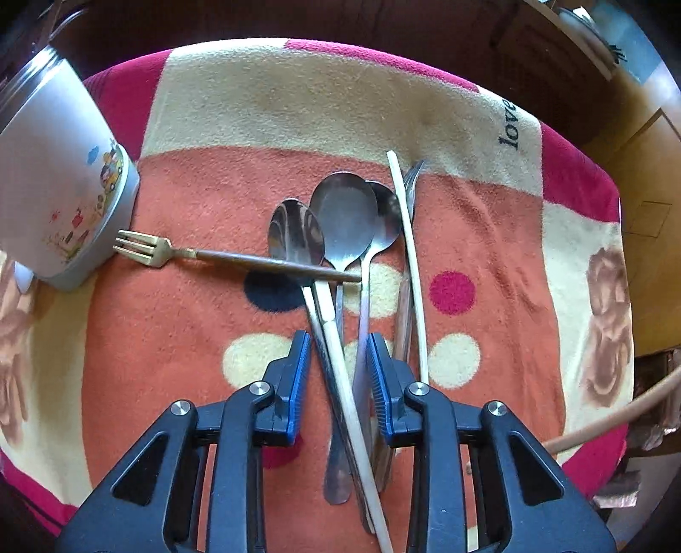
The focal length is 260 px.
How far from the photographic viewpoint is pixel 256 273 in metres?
0.132

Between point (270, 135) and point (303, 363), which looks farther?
point (270, 135)

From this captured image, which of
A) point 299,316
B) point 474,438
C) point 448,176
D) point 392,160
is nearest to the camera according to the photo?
point 474,438

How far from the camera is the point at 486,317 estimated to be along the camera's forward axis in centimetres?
14.8

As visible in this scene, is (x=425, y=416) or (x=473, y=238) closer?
(x=425, y=416)

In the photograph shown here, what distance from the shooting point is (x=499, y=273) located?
160mm

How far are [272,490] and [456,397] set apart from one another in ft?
0.369

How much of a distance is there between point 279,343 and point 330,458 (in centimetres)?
6.4

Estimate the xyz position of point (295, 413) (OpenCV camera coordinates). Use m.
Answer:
(-0.013, 0.042, 0.073)

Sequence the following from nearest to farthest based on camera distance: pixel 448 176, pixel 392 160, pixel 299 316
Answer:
1. pixel 299 316
2. pixel 392 160
3. pixel 448 176

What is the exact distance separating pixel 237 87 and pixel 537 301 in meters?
0.271

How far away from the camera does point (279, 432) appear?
65mm

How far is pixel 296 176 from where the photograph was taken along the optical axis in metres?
0.151

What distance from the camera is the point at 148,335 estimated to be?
11.0 cm

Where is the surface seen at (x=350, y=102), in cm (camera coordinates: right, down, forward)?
(0.9, -12.0, 15.1)

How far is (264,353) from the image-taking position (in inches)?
4.73

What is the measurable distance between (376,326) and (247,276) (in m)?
0.071

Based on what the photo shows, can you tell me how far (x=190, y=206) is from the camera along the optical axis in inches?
5.33

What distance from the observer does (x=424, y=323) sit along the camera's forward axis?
0.140 m

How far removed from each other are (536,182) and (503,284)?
11.7 centimetres

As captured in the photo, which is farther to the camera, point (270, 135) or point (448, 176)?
point (448, 176)

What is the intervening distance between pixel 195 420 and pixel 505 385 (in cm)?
17.1

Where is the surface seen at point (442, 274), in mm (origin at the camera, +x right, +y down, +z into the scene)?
(65, -2, 152)
